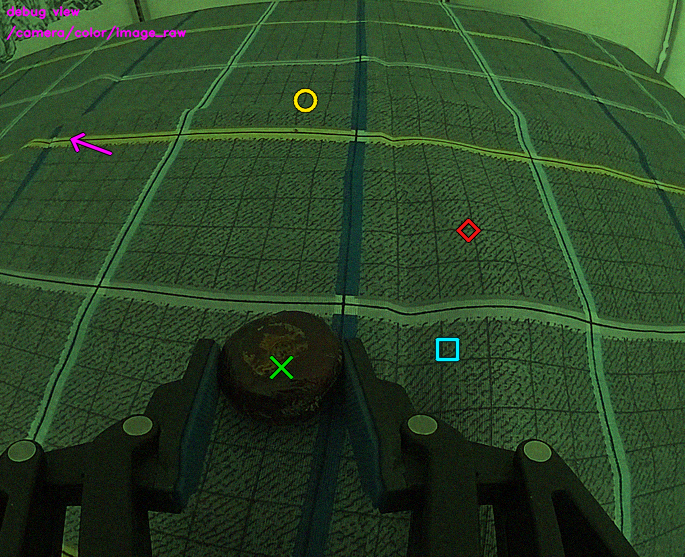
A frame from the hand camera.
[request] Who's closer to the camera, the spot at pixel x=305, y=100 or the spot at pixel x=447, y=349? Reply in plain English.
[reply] From the camera's viewpoint, the closer of the spot at pixel x=305, y=100 and the spot at pixel x=447, y=349 is the spot at pixel x=447, y=349.
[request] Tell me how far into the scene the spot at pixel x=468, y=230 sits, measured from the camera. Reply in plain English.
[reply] From the lens, the spot at pixel x=468, y=230 is about 16.9 cm away.
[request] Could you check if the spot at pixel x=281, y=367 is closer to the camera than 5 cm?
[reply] no
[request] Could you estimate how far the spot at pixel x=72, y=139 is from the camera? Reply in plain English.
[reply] The photo places the spot at pixel x=72, y=139 at a depth of 21.5 cm.
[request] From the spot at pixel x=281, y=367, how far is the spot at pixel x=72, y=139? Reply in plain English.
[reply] Going straight from the spot at pixel x=281, y=367 to the spot at pixel x=72, y=139 covers 23.3 cm.
